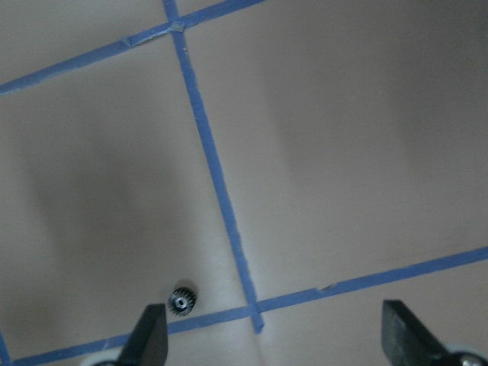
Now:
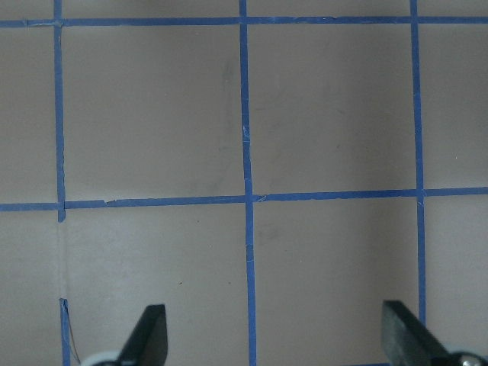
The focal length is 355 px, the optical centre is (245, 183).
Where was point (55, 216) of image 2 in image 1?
[249, 325]
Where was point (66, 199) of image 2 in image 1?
[259, 298]
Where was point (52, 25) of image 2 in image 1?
[169, 32]
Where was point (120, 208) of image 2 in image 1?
[345, 296]
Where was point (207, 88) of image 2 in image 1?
[451, 63]
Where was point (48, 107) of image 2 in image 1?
[197, 164]
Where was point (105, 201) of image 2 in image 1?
[320, 288]
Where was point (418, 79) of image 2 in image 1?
out of view
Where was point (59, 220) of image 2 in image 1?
[257, 331]
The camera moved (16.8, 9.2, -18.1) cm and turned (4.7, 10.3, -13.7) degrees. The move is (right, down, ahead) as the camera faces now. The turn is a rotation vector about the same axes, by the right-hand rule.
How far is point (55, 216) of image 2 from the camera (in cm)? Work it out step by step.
In image 1: (249, 325)
Lens distortion: small
With the camera's turn undone = (249, 325) rotated by (-4.7, -10.3, 13.7) degrees = (144, 352)
Parallax in y = 352 − 216 = 136 px
Pixels from centre = 352 − 183 = 169 px
Depth = (focal length × move down − pixels from centre × move ahead) / parallax = (355 × 9.2 − 169 × (-18.1)) / 136 = (3266 − (-3058.9)) / 136 = 6324.9 / 136 = 46.5 cm
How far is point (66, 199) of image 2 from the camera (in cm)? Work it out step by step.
In image 1: (259, 298)
Lens distortion: small
With the camera's turn undone = (259, 298) rotated by (-4.7, -10.3, 13.7) degrees = (162, 325)
Parallax in y = 325 − 199 = 126 px
Pixels from centre = 325 − 183 = 142 px
Depth = (focal length × move down − pixels from centre × move ahead) / parallax = (355 × 9.2 − 142 × (-18.1)) / 126 = (3266 − (-2570.2)) / 126 = 5836.2 / 126 = 46.3 cm
